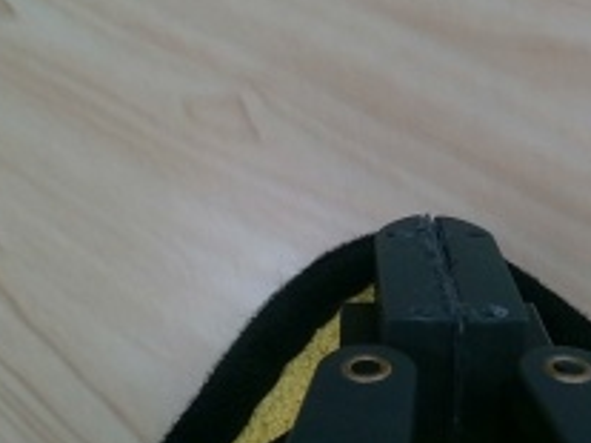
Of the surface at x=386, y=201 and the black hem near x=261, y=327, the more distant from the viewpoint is the surface at x=386, y=201.
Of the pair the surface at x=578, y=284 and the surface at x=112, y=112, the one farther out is the surface at x=112, y=112.
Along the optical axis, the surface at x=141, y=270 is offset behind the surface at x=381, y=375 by 0.070 metres.
